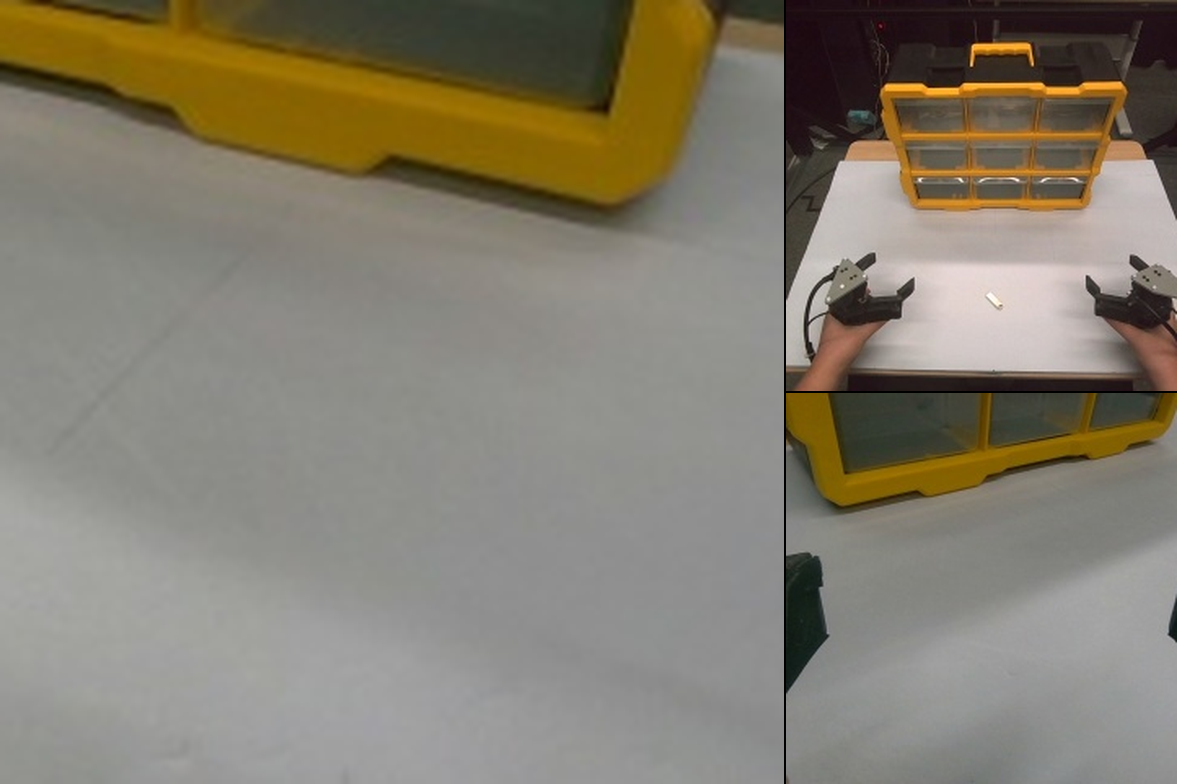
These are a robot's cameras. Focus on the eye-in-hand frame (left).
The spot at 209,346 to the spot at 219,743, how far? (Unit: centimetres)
~9.5 cm
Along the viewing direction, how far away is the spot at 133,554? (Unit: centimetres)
It's about 17.1 cm away.
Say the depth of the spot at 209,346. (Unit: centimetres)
Its depth is about 21.8 cm.
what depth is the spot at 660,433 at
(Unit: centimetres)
Close to 20.7 cm.
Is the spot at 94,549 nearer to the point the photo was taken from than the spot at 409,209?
yes
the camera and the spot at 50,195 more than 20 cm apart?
yes
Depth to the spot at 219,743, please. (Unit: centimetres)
Around 14.5 cm.
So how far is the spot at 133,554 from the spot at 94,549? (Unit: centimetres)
They're about 0.7 cm apart.
